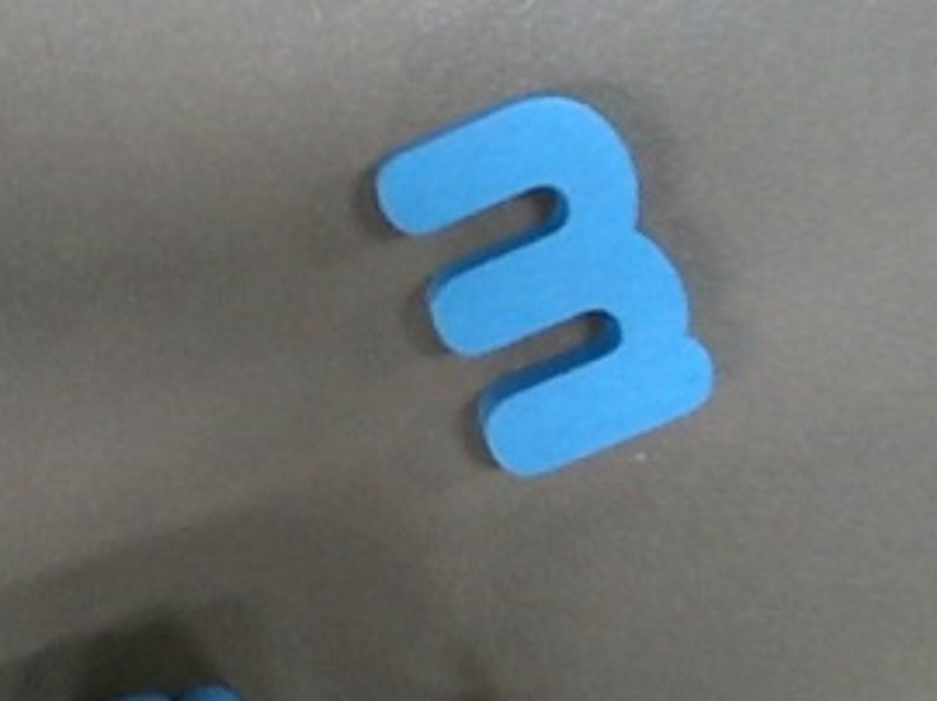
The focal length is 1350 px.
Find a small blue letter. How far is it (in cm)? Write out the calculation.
Location: (626, 383)
Edge pixels: (476, 116), (620, 440)
Apparent size = sqrt((620 - 476)^2 + (440 - 116)^2) = 355 px
Physical size ≈ 3.6 cm
Depth = focal length * physical size / apparent size = 1350 * 3.6 / 355 = 13.7 cm
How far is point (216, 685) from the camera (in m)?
0.15
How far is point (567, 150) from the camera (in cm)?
13.0
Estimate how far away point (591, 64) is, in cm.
13.5
